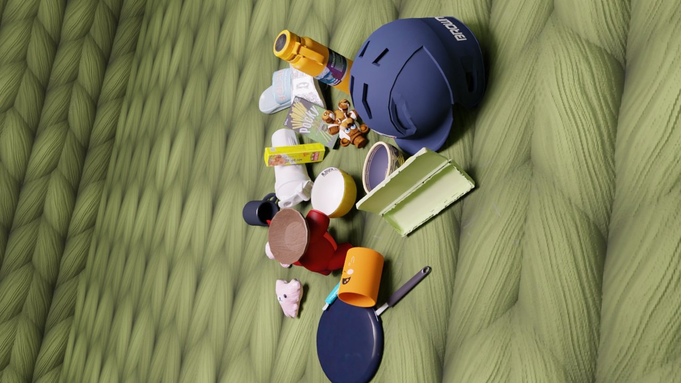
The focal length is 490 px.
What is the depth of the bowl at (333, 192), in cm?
111.7
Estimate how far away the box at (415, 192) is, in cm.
91.0
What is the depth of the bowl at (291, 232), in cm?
101.2
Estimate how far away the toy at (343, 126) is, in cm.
113.9
